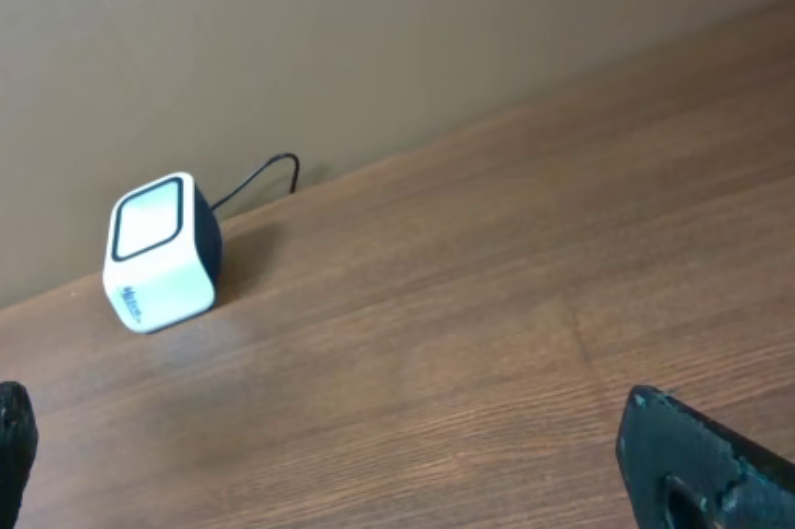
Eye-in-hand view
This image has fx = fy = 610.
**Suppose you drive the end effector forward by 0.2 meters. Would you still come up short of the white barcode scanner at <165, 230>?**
yes

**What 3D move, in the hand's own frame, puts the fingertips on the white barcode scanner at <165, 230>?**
It's 14.1 centimeters to the left, 17.6 centimeters down and 38.6 centimeters forward.

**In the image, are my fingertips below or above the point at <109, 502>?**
The fingertips appear above the point at <109, 502> in the image.

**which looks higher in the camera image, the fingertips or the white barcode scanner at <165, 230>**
In the camera image, the white barcode scanner at <165, 230> appears higher than the fingertips.

